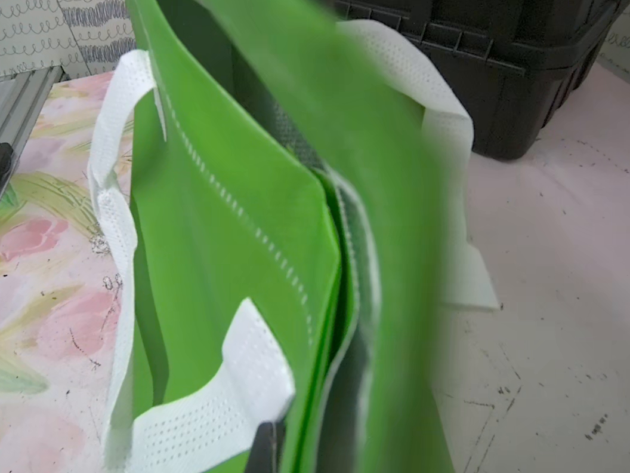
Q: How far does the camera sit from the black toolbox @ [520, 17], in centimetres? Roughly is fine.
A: Looks like 30 centimetres.
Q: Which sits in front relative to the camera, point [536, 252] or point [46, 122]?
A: That's point [536, 252].
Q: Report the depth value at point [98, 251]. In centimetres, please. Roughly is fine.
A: That's 36 centimetres.
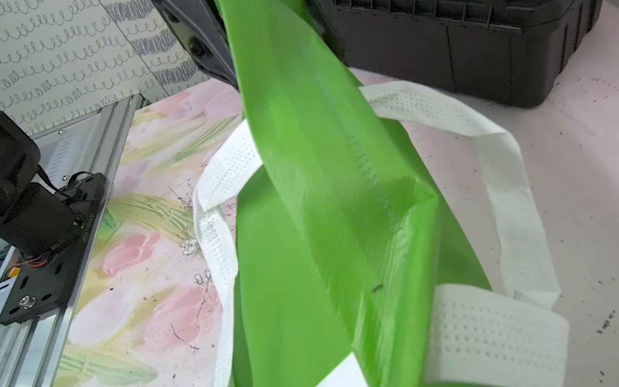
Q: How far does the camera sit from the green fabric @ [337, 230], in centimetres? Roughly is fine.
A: Looks like 10 centimetres.
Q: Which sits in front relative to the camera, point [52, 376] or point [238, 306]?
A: That's point [238, 306].
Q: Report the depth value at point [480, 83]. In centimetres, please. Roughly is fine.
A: That's 38 centimetres.
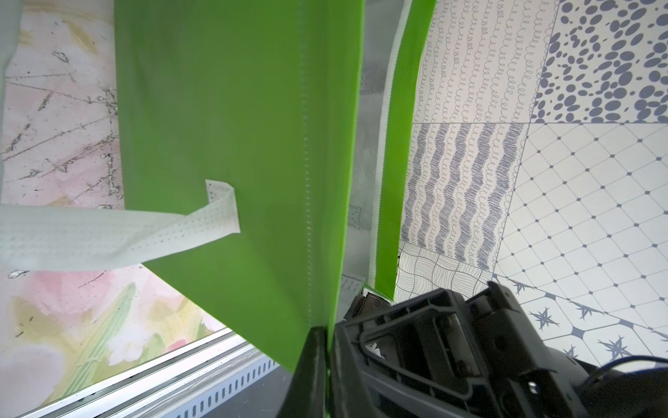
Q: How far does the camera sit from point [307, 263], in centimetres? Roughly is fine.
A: Looks like 10 centimetres.
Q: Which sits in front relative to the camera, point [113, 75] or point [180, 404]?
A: That's point [113, 75].
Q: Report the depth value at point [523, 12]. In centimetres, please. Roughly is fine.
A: That's 57 centimetres.
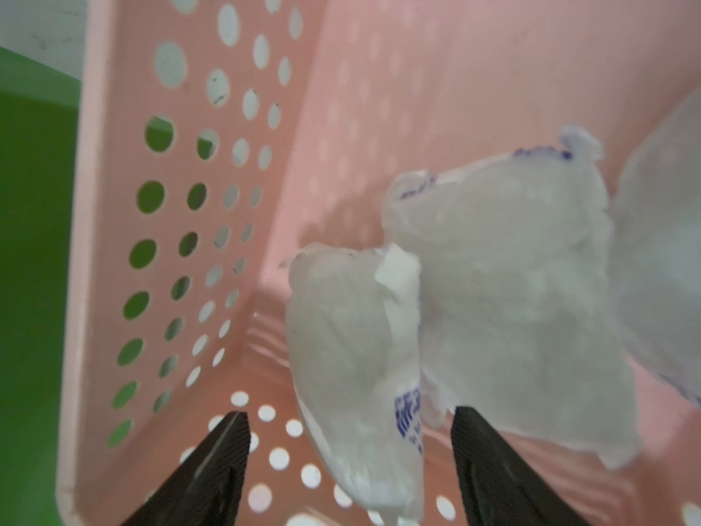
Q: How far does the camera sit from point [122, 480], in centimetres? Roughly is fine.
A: Looks like 10 centimetres.
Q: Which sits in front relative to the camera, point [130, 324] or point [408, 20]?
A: That's point [130, 324].
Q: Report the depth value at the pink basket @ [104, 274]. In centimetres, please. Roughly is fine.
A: That's 7 centimetres.
